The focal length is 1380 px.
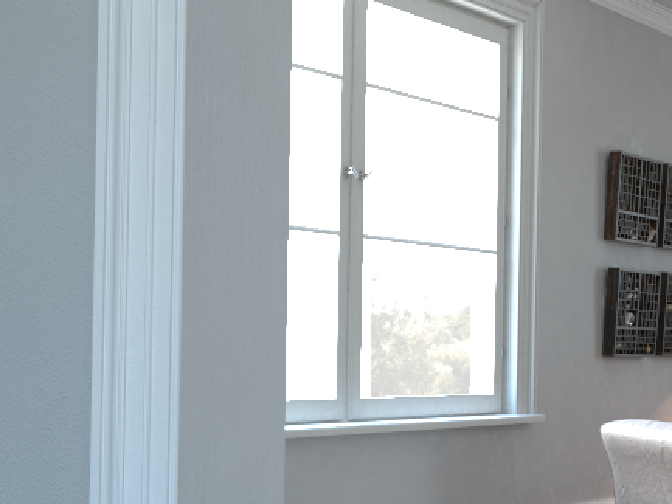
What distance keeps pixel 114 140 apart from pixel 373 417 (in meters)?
3.46

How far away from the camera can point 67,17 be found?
1.95m

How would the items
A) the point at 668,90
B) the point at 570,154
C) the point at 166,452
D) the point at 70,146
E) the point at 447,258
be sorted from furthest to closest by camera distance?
the point at 447,258 > the point at 668,90 > the point at 570,154 > the point at 70,146 > the point at 166,452

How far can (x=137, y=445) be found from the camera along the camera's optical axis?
179 cm

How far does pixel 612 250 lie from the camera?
6712mm

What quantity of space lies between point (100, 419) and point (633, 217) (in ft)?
17.4

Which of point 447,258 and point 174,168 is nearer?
point 174,168

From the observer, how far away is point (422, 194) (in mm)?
26554

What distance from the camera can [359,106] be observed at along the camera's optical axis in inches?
201

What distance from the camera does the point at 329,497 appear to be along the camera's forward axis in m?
4.84

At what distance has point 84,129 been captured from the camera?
1.91 meters

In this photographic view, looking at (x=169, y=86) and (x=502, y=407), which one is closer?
(x=169, y=86)

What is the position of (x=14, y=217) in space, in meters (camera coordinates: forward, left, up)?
(1.99, 0.47, 0.05)

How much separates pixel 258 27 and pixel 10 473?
0.73 metres

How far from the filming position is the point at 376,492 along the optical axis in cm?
507

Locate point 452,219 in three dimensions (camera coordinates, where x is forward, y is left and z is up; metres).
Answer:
(26.14, -2.14, 0.59)

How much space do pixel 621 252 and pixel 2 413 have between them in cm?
516

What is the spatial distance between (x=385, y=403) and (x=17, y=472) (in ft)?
10.9

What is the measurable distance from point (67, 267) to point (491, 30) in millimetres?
4213

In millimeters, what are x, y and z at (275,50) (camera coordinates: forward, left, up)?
(1950, 86, 281)

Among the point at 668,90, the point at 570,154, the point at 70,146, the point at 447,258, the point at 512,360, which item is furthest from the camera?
the point at 447,258

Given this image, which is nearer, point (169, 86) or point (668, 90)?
point (169, 86)

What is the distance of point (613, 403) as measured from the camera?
22.0 ft
